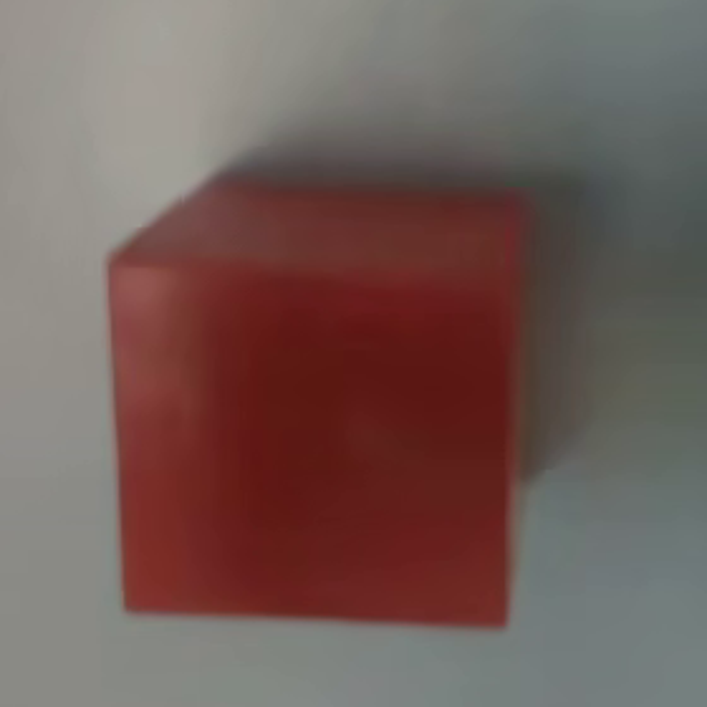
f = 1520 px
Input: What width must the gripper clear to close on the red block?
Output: Probably around 3.7 centimeters.
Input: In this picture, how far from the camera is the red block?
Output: Close to 14.2 centimeters.
